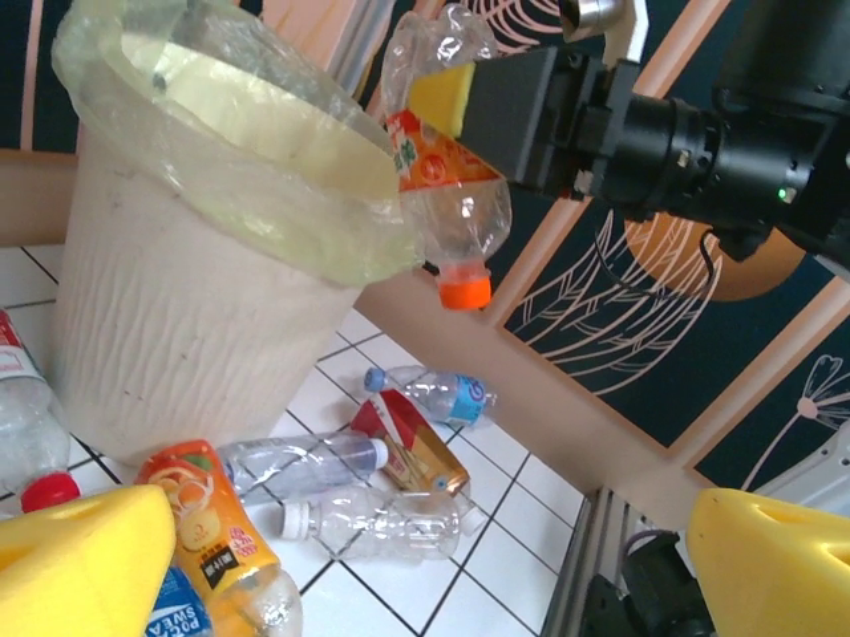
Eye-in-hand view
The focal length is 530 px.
Operator: Pushing the upturned orange-capped bottle @ 445,186 over toward the blue-labelled bottle @ 186,611: left or right, camera view?
A) left B) right
Robot: A)
Operator: Which way would a fan aimed from the orange-labelled bottle @ 199,511 at the upturned orange-capped bottle @ 445,186 push the air, left or right as seen by the camera?
A) right B) left
Robot: A)
